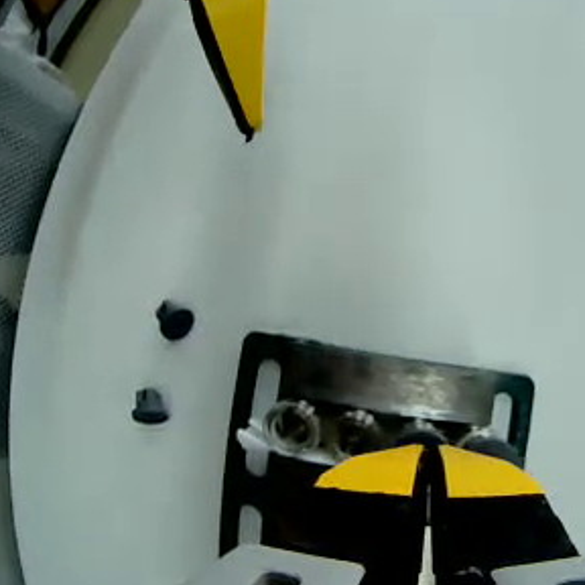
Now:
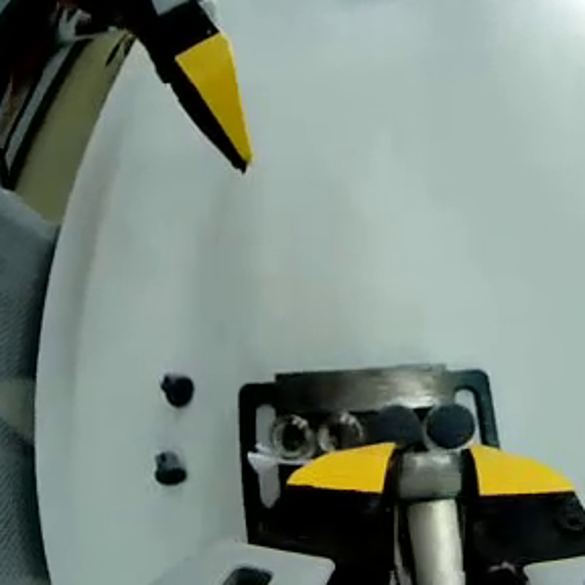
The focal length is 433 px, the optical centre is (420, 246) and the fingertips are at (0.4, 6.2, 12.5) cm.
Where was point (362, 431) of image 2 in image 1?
[381, 434]
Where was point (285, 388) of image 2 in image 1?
[299, 352]
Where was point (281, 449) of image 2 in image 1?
[275, 436]
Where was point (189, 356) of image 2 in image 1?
[193, 287]
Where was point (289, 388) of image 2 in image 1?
[303, 355]
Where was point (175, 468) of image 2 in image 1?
[156, 409]
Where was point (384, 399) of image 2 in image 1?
[415, 403]
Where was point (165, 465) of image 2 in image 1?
[145, 405]
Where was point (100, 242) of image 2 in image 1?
[115, 143]
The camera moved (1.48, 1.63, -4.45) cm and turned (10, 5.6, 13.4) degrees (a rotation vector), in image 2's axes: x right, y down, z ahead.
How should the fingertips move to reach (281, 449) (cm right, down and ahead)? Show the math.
Match in image 1: (275, 436)
Lens distortion: large, but it has little effect on this depth
Without the rotation = (275, 436) rotated by (-10, -5.6, -13.4) degrees = (273, 583)
Parallax in y = 583 − 449 = 134 px
Pixels from centre = 583 − 246 = 337 px
Depth = (focal length × move down − pixels from centre × move ahead) ÷ parallax = (433 × 1.63 − 337 × (-4.45)) ÷ 134 = (705.79 − (-1499.65)) ÷ 134 = 2205.44 ÷ 134 = 16.5 cm
Right of the camera ≈ -6.0 cm
Down from the camera ≈ 8.7 cm
Offset = (right, down, depth) − fingertips = (-6.0, 8.7, 16.5) − (0.4, 6.2, 12.5) = (-6.4, 2.5, 4.0) cm
If I closed now, would that point be between the fingertips? no
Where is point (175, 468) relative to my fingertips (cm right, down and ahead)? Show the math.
Match in image 1: (156, 409)
Lens distortion: large, but it has little effect on this depth
Without the rotation = (156, 409) rotated by (-10, -5.6, -13.4) degrees = (126, 592)
Parallax in y = 592 − 468 = 124 px
Pixels from centre = 592 − 246 = 346 px
Depth = (focal length × move down − pixels from centre × move ahead) ÷ parallax = (433 × 1.63 − 346 × (-4.45)) ÷ 124 = (705.79 − (-1539.7)) ÷ 124 = 2245.49 ÷ 124 = 18.1 cm
Right of the camera ≈ -13.0 cm
Down from the camera ≈ 11.7 cm
Offset = (right, down, depth) − fingertips = (-13.0, 11.7, 18.1) − (0.4, 6.2, 12.5) = (-13.4, 5.5, 5.6) cm
If I closed now, would that point be between the fingertips? no
